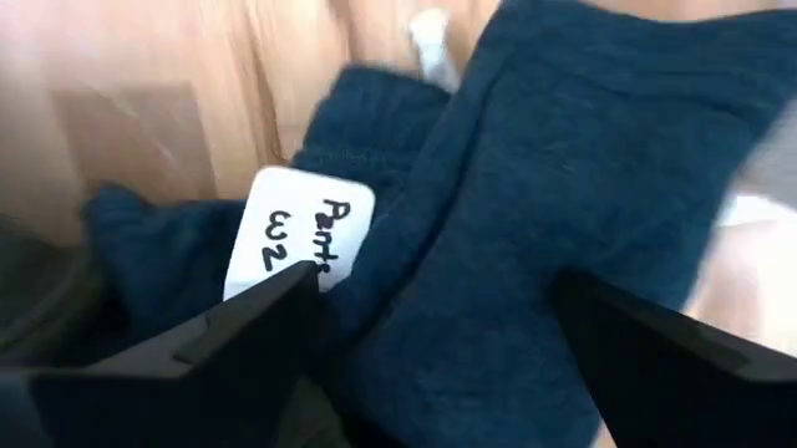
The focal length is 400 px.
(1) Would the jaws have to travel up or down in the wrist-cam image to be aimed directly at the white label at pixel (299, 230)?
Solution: For pointing at the white label at pixel (299, 230), the required shift in the wrist image is up.
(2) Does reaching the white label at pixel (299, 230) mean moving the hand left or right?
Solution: Horizontally, the white label at pixel (299, 230) is offset from the gripper to the left.
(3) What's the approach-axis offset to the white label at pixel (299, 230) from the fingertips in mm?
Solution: The axial distance from the jaws to the white label at pixel (299, 230) is 7 millimeters.
